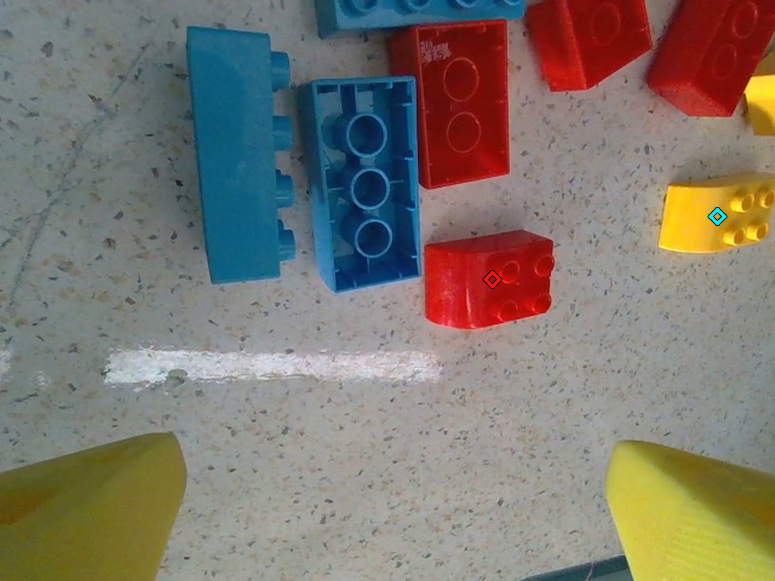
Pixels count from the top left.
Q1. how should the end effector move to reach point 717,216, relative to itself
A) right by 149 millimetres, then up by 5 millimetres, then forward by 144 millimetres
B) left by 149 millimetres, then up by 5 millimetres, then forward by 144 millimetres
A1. A) right by 149 millimetres, then up by 5 millimetres, then forward by 144 millimetres

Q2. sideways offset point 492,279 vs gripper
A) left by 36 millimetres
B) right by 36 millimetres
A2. B) right by 36 millimetres

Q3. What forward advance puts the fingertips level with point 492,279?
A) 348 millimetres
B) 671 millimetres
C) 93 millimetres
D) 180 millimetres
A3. C) 93 millimetres

